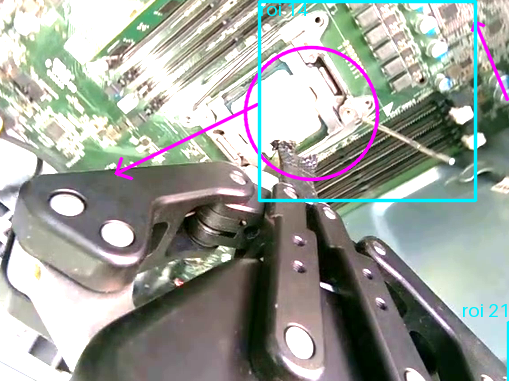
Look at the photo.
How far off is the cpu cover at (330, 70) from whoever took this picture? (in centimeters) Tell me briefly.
19.6 cm or so.
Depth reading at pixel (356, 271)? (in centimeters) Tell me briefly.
Roughly 9.0 cm from the viewpoint.
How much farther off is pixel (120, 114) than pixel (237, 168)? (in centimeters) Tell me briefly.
About 10.2 cm.
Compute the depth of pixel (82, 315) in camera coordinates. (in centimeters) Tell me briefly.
About 6.5 cm from the camera.
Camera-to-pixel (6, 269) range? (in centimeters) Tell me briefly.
About 7.8 cm from the camera.
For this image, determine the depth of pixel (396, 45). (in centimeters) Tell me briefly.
Estimated at 19.0 cm.
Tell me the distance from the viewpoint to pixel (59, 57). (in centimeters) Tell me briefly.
Maybe 20.2 cm.
